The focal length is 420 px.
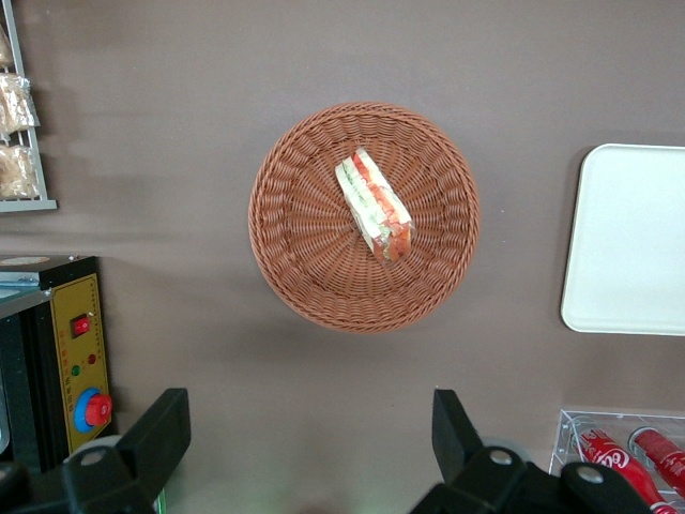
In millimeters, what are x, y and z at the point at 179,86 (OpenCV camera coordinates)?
(-221, -235, 550)

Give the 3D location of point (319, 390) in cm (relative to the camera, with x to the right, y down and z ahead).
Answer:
(-3.9, 19.3, 62.9)

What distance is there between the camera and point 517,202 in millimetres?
575

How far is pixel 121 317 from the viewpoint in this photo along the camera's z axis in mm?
609

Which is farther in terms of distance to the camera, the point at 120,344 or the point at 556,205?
the point at 120,344

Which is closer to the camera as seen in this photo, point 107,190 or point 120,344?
point 107,190

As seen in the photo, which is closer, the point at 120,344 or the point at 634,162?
the point at 634,162

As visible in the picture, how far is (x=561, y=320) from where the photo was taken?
23.87 inches

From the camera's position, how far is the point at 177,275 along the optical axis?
1.960ft

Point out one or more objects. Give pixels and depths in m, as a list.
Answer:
- yellow panel (80, 364): 0.545 m
- round wicker basket (289, 246): 0.575 m
- sandwich (374, 203): 0.470 m
- cream tray (632, 241): 0.582 m

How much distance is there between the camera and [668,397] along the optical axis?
0.627m

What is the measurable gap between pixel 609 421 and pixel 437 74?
0.572 m

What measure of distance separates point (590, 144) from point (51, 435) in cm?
78.7

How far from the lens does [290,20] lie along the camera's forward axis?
53.5 centimetres

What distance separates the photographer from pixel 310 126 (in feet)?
1.663

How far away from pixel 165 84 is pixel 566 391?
0.725m

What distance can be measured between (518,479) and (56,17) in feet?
2.320

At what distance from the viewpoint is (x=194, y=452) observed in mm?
649
